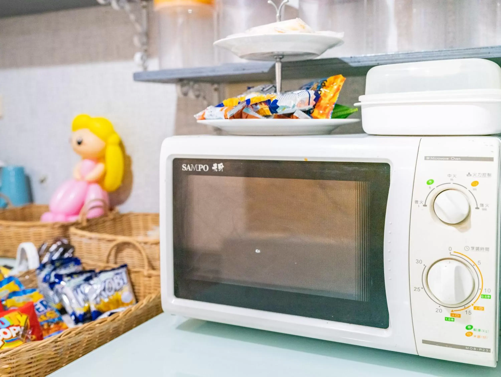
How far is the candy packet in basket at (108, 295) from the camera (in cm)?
102.0
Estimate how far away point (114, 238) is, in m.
1.191
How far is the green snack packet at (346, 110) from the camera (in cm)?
85.7
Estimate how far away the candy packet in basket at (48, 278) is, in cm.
107.3
